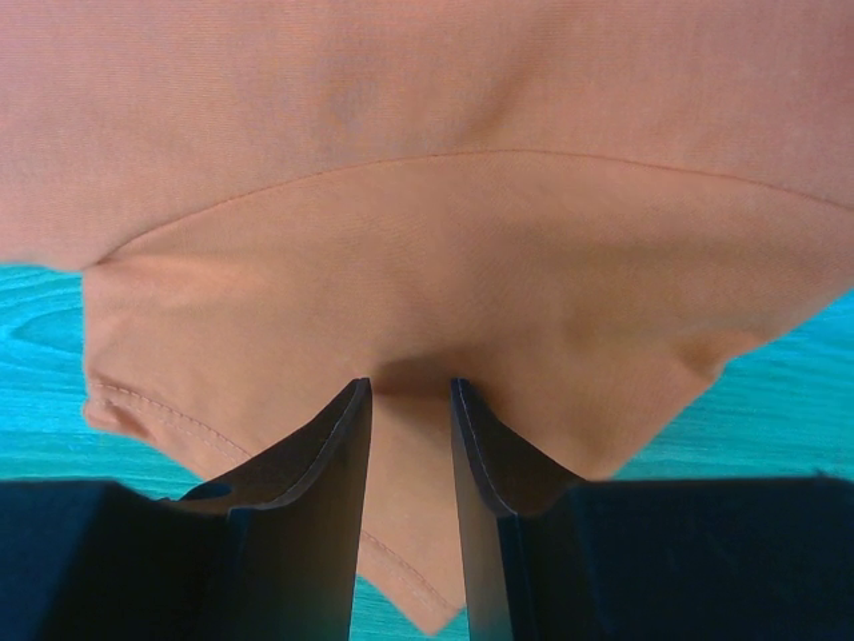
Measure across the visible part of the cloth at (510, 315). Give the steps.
Real size ~ 21.1 cm
Endpoints: (86, 315), (810, 315)
Apparent size = 810 - 86 = 724 px
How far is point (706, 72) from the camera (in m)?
0.10
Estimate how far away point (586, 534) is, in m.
0.03
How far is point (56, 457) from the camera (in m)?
0.22
